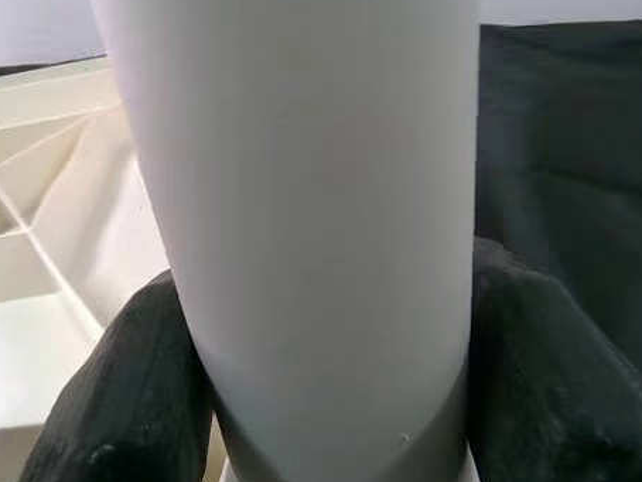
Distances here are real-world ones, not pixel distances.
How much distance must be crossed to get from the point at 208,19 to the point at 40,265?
0.216m

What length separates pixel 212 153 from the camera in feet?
0.173

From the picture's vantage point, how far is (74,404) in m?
0.059

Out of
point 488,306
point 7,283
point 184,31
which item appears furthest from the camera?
point 7,283

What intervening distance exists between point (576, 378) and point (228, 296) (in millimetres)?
36

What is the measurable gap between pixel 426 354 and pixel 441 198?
17mm

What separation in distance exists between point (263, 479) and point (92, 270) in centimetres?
18.1

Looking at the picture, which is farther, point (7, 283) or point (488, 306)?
point (7, 283)

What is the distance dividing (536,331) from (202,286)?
0.121ft

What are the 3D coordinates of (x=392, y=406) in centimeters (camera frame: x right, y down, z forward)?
(0.8, 1.8, 6.4)

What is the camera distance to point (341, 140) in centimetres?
5.2

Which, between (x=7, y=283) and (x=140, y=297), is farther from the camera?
(x=7, y=283)

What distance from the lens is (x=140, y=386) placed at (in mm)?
60

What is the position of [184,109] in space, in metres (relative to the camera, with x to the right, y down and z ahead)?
(-0.013, -0.012, 0.052)

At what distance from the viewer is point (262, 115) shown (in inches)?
1.99

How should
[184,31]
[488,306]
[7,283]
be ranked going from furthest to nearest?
[7,283]
[488,306]
[184,31]

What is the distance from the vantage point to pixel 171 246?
6.0 cm

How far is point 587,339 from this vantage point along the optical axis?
0.064 m

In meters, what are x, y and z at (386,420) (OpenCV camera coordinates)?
(0.007, 0.020, 0.064)

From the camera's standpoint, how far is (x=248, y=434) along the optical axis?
0.070 metres

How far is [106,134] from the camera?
1.129 ft

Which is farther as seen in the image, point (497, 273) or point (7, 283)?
point (7, 283)
